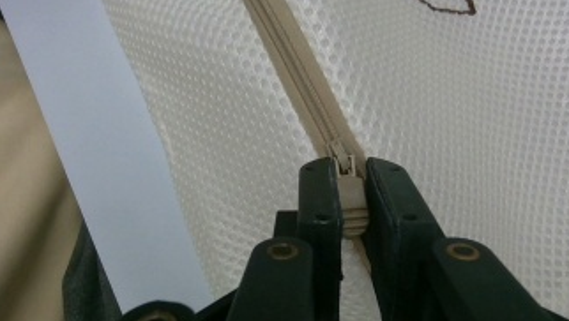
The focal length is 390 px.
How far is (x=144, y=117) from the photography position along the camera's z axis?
18.7cm

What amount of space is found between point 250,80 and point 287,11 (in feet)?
0.075

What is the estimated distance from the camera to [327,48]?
110 millimetres

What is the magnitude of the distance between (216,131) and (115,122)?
0.258 ft

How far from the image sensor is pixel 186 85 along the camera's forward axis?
141 mm

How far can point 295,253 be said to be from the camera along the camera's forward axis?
0.223 ft

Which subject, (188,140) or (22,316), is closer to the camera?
(188,140)

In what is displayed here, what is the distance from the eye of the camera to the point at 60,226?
226 millimetres

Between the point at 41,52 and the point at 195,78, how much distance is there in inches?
4.53

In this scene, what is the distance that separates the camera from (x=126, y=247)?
0.171 meters

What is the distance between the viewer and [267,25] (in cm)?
11.5

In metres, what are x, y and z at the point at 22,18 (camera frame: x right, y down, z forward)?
(-0.134, -0.073, 0.209)

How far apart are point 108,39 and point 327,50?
13.8 cm

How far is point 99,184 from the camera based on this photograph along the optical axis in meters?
0.180

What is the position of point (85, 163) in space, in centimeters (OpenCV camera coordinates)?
(-9.1, 0.1, 18.4)

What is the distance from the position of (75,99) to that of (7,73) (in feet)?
0.278

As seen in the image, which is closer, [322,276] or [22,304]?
[322,276]

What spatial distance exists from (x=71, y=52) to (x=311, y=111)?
0.505 ft

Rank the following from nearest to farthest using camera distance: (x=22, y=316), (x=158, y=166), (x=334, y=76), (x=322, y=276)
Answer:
(x=322, y=276)
(x=334, y=76)
(x=158, y=166)
(x=22, y=316)

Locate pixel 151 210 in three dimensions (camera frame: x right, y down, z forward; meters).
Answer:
(-0.058, 0.022, 0.174)

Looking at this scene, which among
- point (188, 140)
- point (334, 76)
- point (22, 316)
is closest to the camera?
point (334, 76)

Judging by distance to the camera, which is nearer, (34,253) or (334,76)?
(334,76)

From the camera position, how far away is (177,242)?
0.170 m
